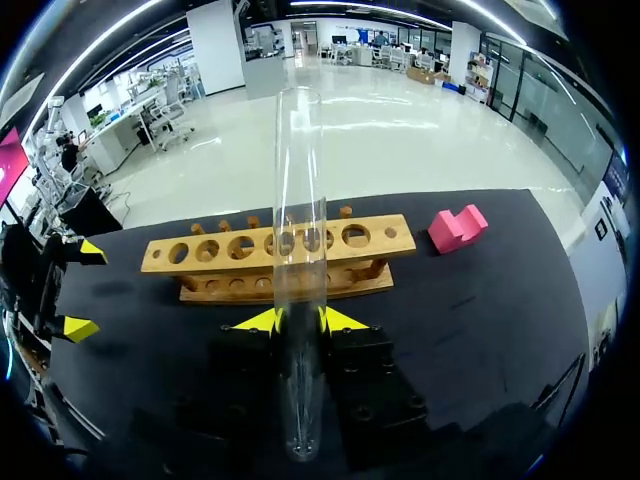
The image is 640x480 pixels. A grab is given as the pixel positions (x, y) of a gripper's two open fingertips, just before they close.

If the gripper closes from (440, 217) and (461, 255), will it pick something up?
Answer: Yes

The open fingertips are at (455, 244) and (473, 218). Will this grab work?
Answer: No

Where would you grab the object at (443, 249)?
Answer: [[436, 212], [464, 262]]

